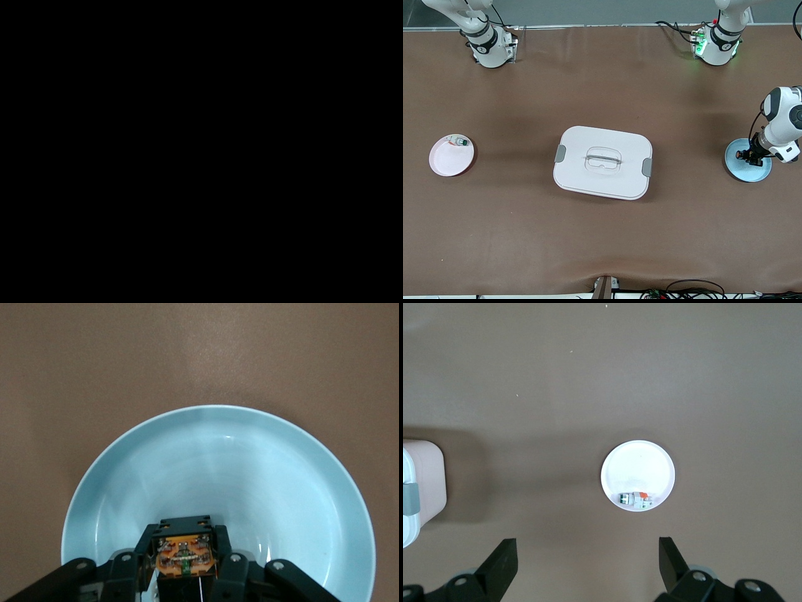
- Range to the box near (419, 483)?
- ~50.0 centimeters.
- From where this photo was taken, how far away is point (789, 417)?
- ~58.5 centimeters.
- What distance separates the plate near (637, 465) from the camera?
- ~61.1 centimeters.
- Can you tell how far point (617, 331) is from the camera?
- ~55.5 centimeters.
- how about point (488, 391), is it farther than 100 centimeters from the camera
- No.
